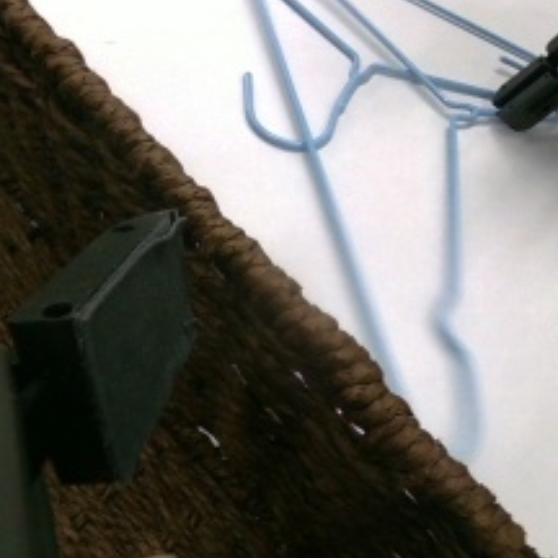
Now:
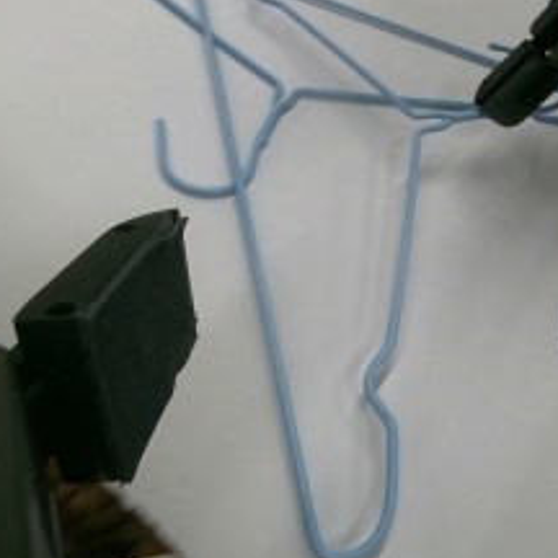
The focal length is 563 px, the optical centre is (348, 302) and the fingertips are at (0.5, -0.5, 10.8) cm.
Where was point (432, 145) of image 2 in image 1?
[475, 134]
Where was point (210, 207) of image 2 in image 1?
[289, 159]
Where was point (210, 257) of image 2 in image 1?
[293, 203]
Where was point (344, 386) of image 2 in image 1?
[419, 326]
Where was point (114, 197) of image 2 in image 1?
[208, 139]
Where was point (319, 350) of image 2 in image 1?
[396, 294]
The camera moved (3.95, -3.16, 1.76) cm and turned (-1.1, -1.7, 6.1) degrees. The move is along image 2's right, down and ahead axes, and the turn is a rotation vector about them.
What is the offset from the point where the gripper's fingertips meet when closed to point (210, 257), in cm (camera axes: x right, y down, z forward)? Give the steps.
Same point in image 1: (293, 203)
Lens distortion: small
Without the rotation = (293, 203) rotated by (1.1, 1.7, -6.1) degrees = (299, 198)
Shift in x = 299 - 210 = 89 px
Pixels from centre = 299 - 348 = -49 px
Depth = (focal length × move right - pixels from centre × move ahead) / shift = (563 × 3.95 - (-49) × 1.76) / 89 = (2223.85 - (-86.24)) / 89 = 2310.09 / 89 = 26.0 cm
Right of the camera = (x - centre x) × depth / focal length = (210 - 348) × 26.0 / 563 = -6.4 cm
Down from the camera = (y - centre y) × depth / focal length = (257 - 302) × 26.0 / 563 = -2.1 cm
From the fingertips = (right, down, depth) - fingertips = (-6.4, -2.1, 26.0) - (0.5, -0.5, 10.8) = (-6.9, -1.6, 15.2) cm
Between the fingers? no
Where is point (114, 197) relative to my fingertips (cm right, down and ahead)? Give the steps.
Same point in image 1: (208, 139)
Lens distortion: small
Without the rotation = (208, 139) rotated by (1.1, 1.7, -6.1) degrees = (208, 143)
Shift in x = 208 - 114 = 94 px
Pixels from centre = 208 - 348 = -140 px
Depth = (focal length × move right - pixels from centre × move ahead) / shift = (563 × 3.95 - (-140) × 1.76) / 94 = (2223.85 - (-246.4)) / 94 = 2470.25 / 94 = 26.3 cm
Right of the camera = (x - centre x) × depth / focal length = (114 - 348) × 26.3 / 563 = -10.9 cm
Down from the camera = (y - centre y) × depth / focal length = (197 - 302) × 26.3 / 563 = -4.9 cm
From the fingertips = (right, down, depth) - fingertips = (-10.9, -4.9, 26.3) - (0.5, -0.5, 10.8) = (-11.4, -4.4, 15.5) cm
Between the fingers? no
